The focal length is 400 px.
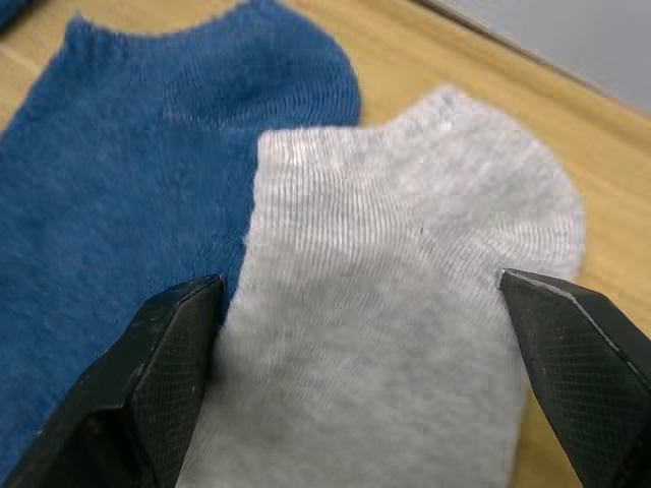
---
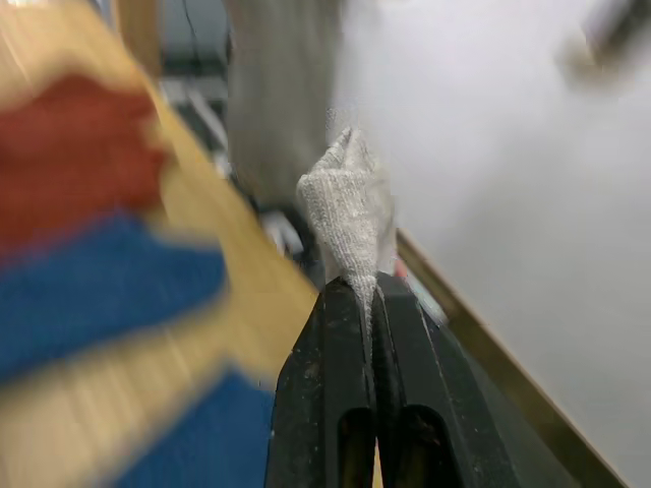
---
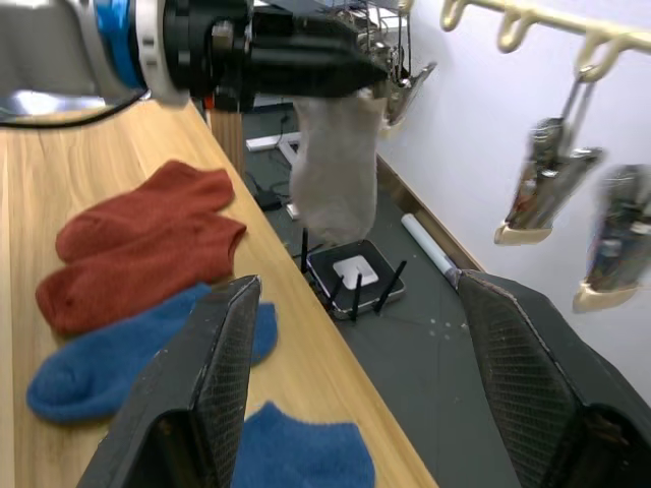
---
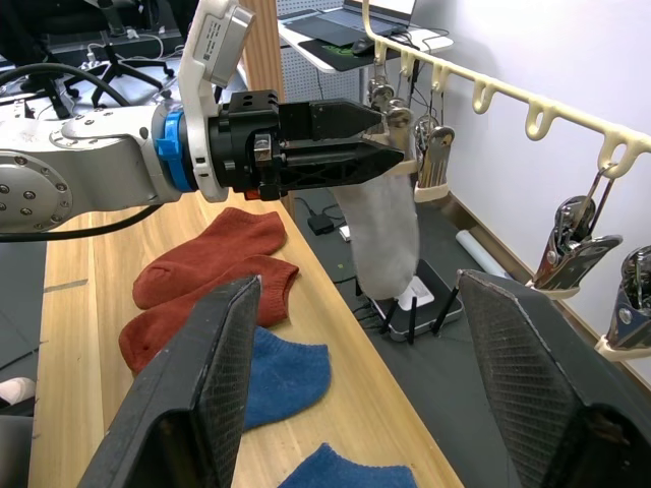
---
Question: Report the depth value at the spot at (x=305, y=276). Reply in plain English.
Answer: The camera sees the spot at (x=305, y=276) at a depth of 446 millimeters.

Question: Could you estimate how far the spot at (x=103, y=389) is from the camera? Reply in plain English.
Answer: The distance between the camera and the spot at (x=103, y=389) comes out to 350 millimeters.

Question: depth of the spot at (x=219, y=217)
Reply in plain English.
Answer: The distance between the lens and the spot at (x=219, y=217) is 502 millimeters.

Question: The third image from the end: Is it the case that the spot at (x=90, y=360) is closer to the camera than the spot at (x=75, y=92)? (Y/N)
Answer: Y

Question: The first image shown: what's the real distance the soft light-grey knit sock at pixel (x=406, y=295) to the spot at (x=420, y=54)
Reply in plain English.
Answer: The soft light-grey knit sock at pixel (x=406, y=295) and the spot at (x=420, y=54) sit about 94 millimeters from each other.

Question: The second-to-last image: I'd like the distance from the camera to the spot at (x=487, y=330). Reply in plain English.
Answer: From the lens, the spot at (x=487, y=330) is about 89 millimeters away.

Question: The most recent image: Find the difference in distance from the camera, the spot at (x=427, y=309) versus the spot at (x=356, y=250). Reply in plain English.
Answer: Subtracting the depth of the spot at (x=356, y=250) from that of the spot at (x=427, y=309) gives 751 millimeters.

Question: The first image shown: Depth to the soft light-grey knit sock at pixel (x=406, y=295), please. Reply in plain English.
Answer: The camera is separated from the soft light-grey knit sock at pixel (x=406, y=295) by 94 millimeters.

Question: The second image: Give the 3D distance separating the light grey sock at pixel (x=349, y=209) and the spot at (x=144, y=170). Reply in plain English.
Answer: The straight-line distance between the light grey sock at pixel (x=349, y=209) and the spot at (x=144, y=170) is 259 millimeters.

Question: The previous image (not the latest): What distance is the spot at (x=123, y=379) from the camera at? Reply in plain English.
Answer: The z-distance from the camera to the spot at (x=123, y=379) is 286 millimeters.

